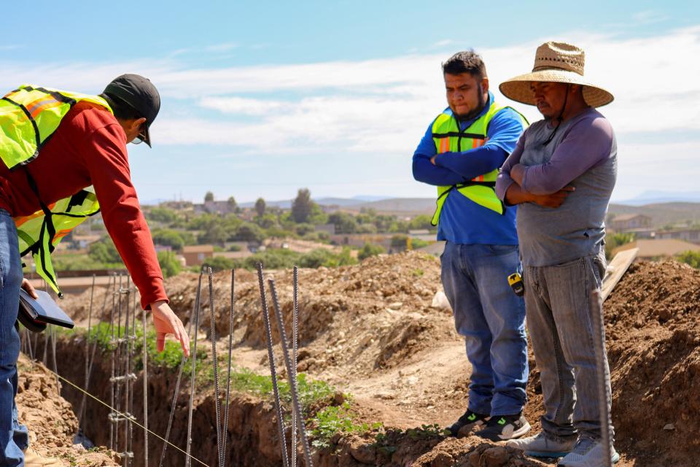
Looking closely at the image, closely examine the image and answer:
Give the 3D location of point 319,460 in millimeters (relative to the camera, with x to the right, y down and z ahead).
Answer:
(-197, 1475, 4883)

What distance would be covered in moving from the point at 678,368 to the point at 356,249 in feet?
209

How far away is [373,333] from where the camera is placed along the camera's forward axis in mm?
8086

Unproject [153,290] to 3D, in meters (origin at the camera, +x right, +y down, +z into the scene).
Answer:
(-0.63, 0.18, 2.41)

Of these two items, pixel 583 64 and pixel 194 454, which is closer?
pixel 583 64

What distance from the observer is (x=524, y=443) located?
3.65 metres

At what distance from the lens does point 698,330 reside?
13.5 ft

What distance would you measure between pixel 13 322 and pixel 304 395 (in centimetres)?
362

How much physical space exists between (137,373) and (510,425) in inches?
259

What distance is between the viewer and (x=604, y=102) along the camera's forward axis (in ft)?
11.6

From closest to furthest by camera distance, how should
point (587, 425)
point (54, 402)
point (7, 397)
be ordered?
point (7, 397) → point (587, 425) → point (54, 402)

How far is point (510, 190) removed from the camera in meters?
3.55

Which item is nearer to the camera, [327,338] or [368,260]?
[327,338]

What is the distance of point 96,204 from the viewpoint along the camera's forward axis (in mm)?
2881

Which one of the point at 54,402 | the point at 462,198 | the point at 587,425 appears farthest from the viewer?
the point at 54,402

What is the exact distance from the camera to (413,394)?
581 centimetres

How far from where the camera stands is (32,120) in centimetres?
252

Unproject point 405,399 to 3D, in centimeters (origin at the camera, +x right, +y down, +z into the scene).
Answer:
(43, 127, 575)

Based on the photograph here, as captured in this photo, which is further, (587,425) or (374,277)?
(374,277)

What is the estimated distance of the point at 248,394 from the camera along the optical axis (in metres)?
6.88

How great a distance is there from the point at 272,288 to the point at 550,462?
5.56 feet

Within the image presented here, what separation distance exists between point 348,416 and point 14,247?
10.3 ft

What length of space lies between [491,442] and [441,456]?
0.27m
